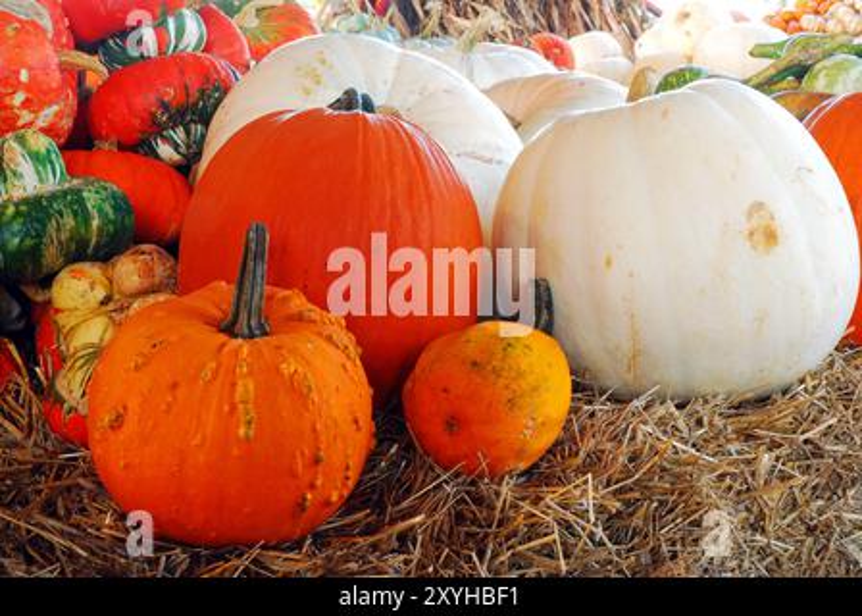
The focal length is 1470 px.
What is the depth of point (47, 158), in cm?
147.0
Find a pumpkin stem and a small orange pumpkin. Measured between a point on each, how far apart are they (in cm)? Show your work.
Pumpkin stem: at (251, 289), depth ≈ 113.9 cm
Small orange pumpkin: at (231, 410), depth ≈ 110.8 cm
Gap in the image plane ≈ 9.2 cm
Depth gap = 113.9 - 110.8 = 3.1 cm
Distance = √(gap in the image plane² + depth gap²) = √(9.2² + 3.1²) = 9.7 cm
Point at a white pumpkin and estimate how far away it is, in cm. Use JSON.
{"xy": [387, 89], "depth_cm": 158.6}
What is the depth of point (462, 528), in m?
1.182
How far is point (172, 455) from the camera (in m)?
1.114
